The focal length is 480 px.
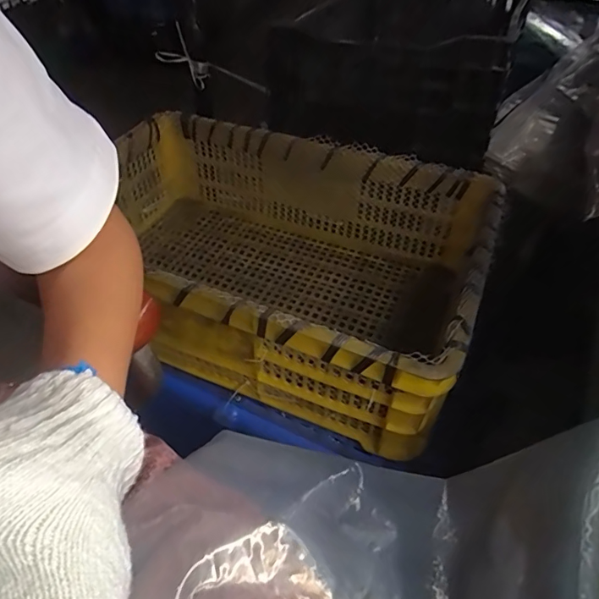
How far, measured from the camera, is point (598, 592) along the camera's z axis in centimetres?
22.7

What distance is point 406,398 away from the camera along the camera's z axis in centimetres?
52.6

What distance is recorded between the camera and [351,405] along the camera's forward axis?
58.1 centimetres

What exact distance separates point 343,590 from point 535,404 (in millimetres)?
742

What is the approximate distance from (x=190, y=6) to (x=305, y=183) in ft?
1.784

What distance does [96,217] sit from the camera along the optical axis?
27.2 centimetres

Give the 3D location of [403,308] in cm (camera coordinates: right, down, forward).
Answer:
(16.9, 1.5, 79.4)

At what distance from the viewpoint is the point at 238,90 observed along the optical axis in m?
1.174

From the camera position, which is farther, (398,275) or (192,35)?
(192,35)

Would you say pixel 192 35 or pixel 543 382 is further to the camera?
pixel 192 35

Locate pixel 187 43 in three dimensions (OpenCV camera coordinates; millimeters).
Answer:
(-266, -605, 1126)

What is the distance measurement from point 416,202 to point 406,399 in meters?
0.400

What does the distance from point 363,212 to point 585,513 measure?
2.167ft

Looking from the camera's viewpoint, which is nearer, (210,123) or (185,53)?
(210,123)

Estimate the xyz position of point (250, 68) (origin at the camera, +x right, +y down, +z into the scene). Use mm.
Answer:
(-135, -622, 1293)

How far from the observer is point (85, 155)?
27.0 centimetres

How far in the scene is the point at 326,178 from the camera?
855 mm

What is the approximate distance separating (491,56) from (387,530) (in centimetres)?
68.7

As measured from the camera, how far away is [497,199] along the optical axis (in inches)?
27.37

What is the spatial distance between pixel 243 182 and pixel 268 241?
131mm

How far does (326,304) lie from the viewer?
0.800 metres

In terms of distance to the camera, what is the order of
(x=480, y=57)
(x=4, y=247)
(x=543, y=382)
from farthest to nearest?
(x=543, y=382), (x=480, y=57), (x=4, y=247)

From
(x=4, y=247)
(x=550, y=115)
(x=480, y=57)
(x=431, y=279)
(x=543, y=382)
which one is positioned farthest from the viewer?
(x=550, y=115)
